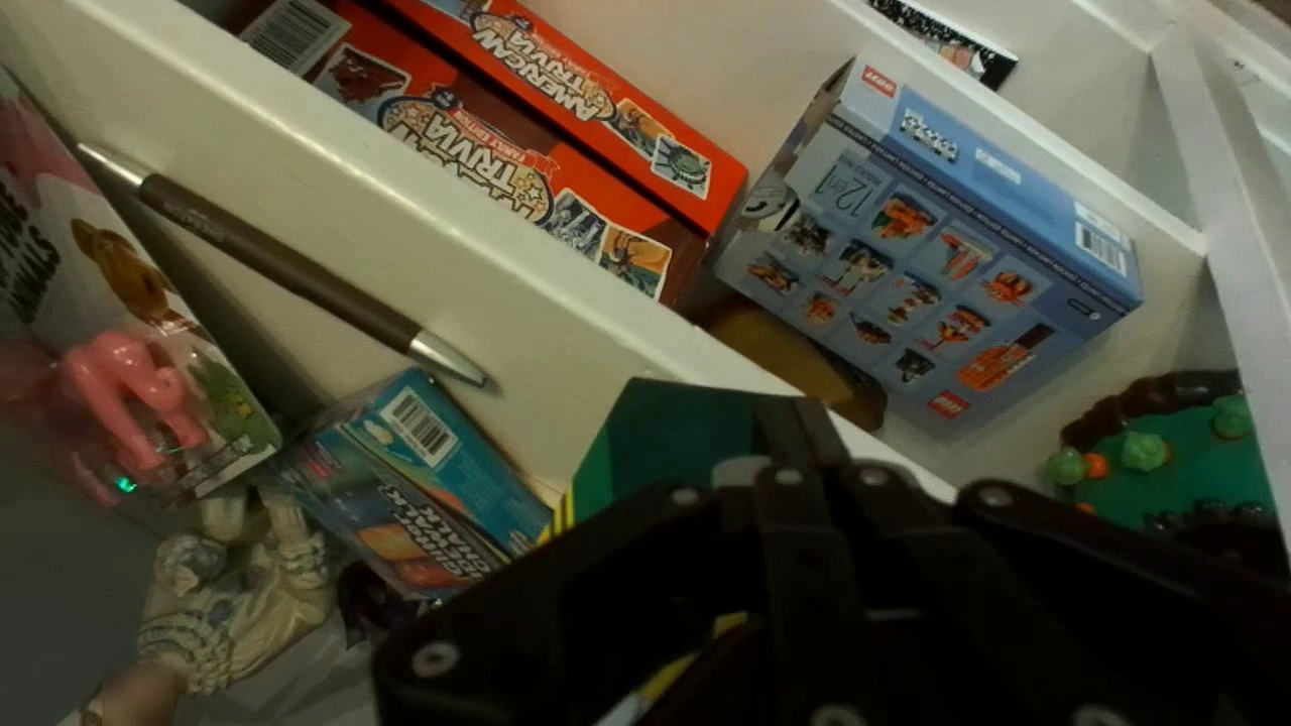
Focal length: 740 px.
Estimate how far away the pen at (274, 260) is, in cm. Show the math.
True size ≈ 13.5 cm
Edges: (77, 147), (486, 383)
Size in pixels = √((486 - 77)² + (383 - 147)²) = 472 px
Depth = focal length × true size / size in pixels = 740 × 13.5 / 472 = 21.2 cm
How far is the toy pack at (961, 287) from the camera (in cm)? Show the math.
True size ≈ 19.4 cm
Edges: (776, 159), (1063, 358)
Size in pixels = √((1063 - 776)² + (358 - 159)²) = 349 px
Depth = focal length × true size / size in pixels = 740 × 19.4 / 349 = 41.1 cm
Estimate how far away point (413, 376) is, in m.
0.231
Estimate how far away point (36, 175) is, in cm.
23.0
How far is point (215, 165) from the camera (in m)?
0.207
